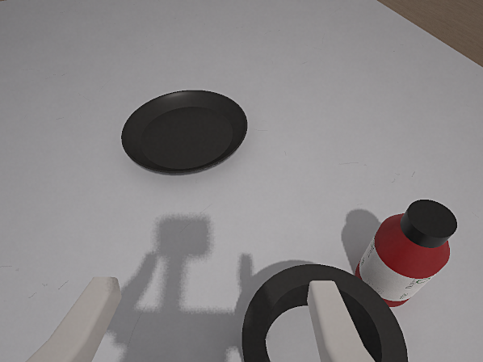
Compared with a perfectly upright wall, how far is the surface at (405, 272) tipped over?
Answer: 2°.
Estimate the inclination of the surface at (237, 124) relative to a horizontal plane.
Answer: 37°.
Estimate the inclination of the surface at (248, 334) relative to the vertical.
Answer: 90°.
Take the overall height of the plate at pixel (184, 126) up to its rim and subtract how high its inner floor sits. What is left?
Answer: 0.014 m.
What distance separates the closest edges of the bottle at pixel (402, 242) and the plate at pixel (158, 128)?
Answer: 0.177 m.
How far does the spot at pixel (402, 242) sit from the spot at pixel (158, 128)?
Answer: 0.323 m.
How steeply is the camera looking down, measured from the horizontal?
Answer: 49°.
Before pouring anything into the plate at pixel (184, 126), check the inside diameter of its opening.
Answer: 0.153 m.
